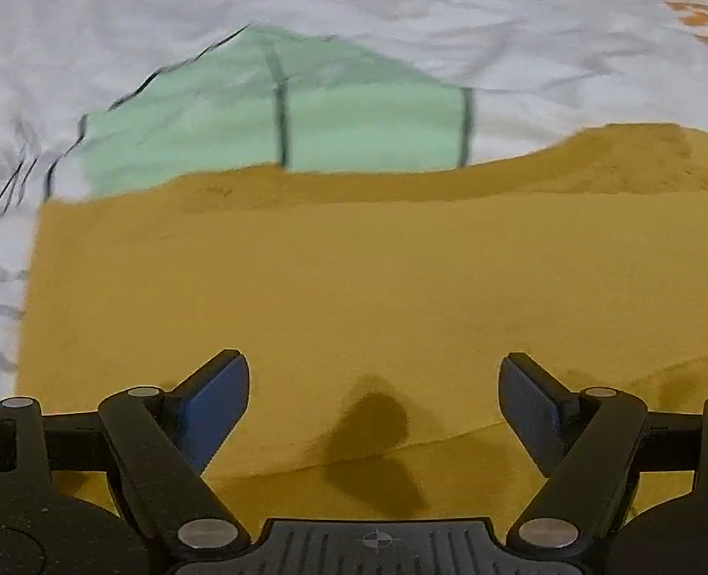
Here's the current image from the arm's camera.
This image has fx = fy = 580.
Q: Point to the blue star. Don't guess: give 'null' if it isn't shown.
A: null
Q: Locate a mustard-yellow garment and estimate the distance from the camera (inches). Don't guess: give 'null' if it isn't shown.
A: (422, 273), 9.3 inches
